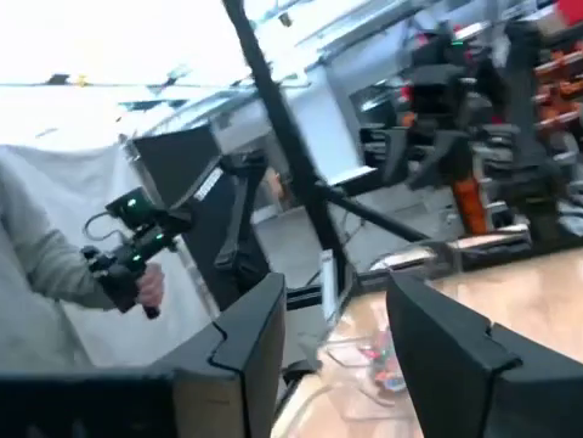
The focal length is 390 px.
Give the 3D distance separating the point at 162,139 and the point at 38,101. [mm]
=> approximately 977 mm
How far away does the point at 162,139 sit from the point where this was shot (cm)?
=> approximately 293.4 cm
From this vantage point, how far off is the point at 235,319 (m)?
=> approximately 0.075 m
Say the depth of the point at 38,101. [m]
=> approximately 2.947 m
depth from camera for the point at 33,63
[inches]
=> approximately 109.6 in
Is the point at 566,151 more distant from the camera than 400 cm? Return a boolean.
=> false
